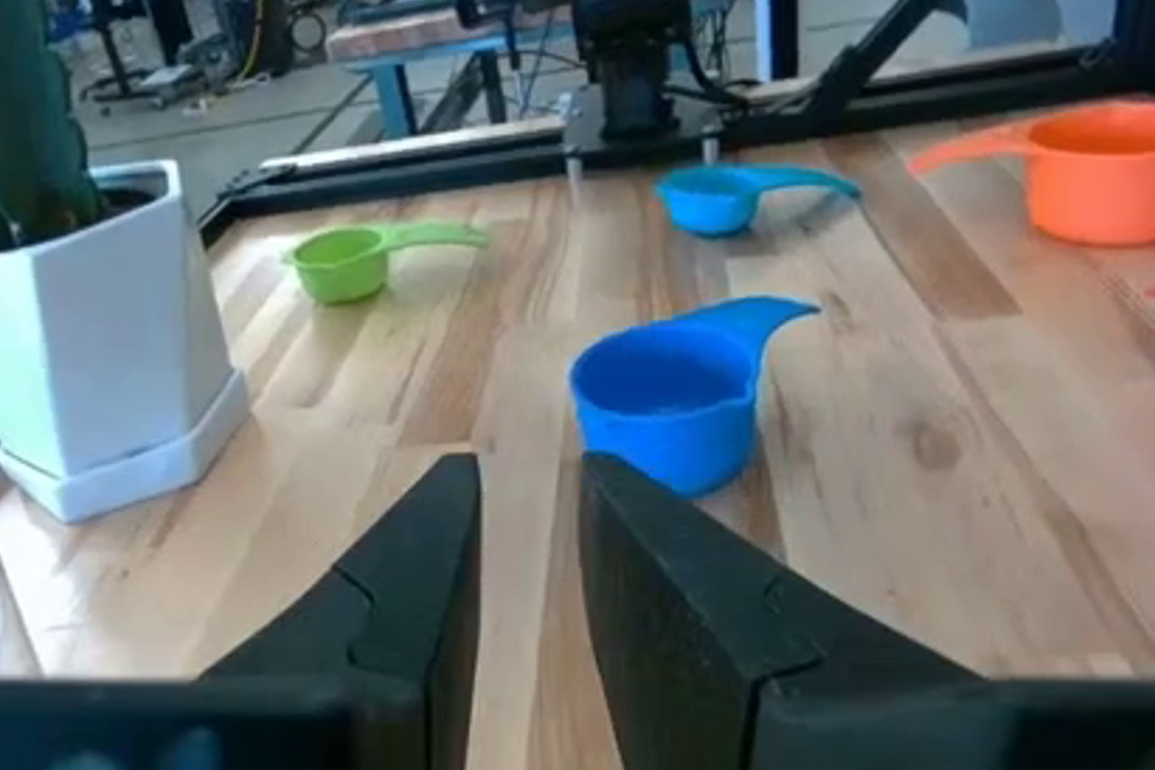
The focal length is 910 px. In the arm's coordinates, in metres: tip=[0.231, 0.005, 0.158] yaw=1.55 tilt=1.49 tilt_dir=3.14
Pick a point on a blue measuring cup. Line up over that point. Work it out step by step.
Blue measuring cup: pixel (667, 375)
Going straight down, the gripper lands: below the picture
Error right in the picture ≈ 0.058 m
Error up in the picture ≈ 0.275 m
Picture right, in the arm's axes = (cos(yaw), sin(yaw)) = (cos(1.55), sin(1.55)) = (0.021, 1.000)
Picture up, in the arm's axes = (-sin(yaw), cos(yaw)) = (-1.000, 0.021)
Move = error right · picture right + error up · picture up = 0.058 · (0.021, 1.000) + 0.275 · (-1.000, 0.021) = (-0.274, 0.064) m
Goal = tip + move = (0.231, 0.005) + (-0.274, 0.064) = (-0.043, 0.069) m
Length of the move = √((-0.274)² + 0.064²) = 0.281 m
Lined up already (within 0.02 m)? 0.281 ≥ 0.02, so no
